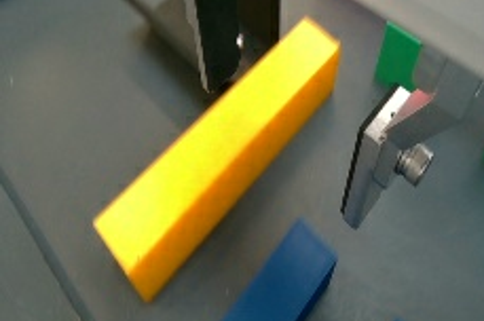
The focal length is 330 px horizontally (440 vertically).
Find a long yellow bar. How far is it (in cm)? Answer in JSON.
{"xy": [159, 222], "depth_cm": 19.8}
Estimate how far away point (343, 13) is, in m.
0.331
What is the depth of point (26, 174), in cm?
26.0
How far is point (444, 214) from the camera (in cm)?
23.8
